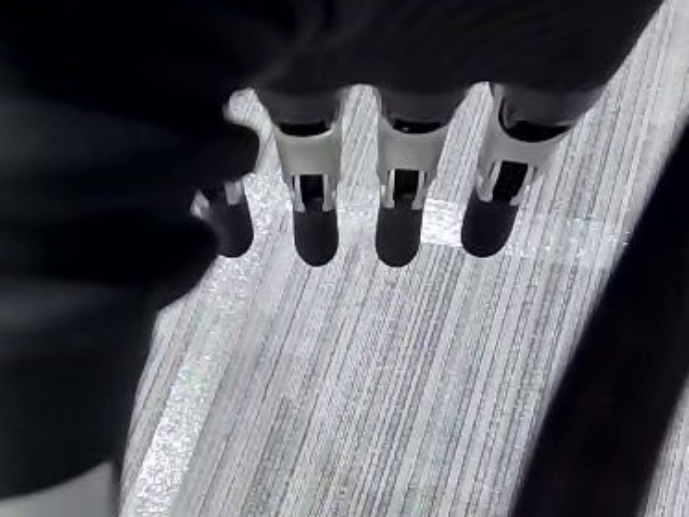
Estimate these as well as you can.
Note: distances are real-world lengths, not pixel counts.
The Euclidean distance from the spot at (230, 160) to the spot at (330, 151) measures 3.5 inches.
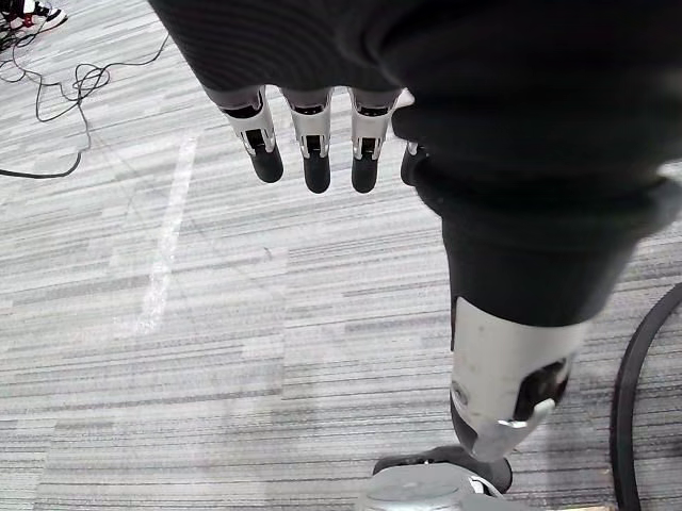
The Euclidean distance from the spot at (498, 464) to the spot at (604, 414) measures 6.6 inches.
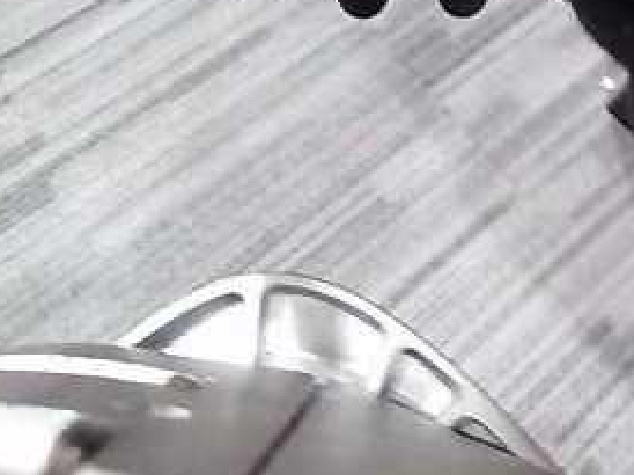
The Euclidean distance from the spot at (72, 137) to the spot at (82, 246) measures 3.9 inches.
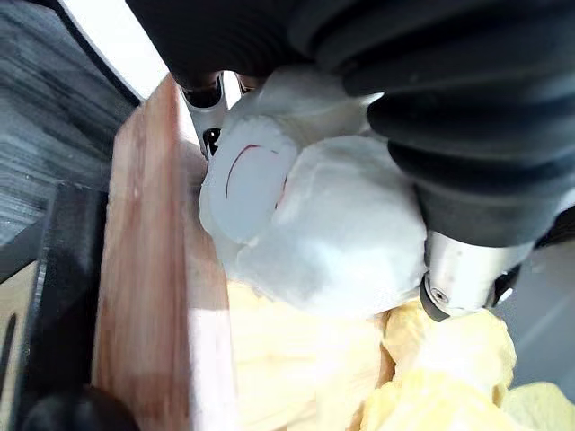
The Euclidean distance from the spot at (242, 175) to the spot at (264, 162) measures 0.4 inches.
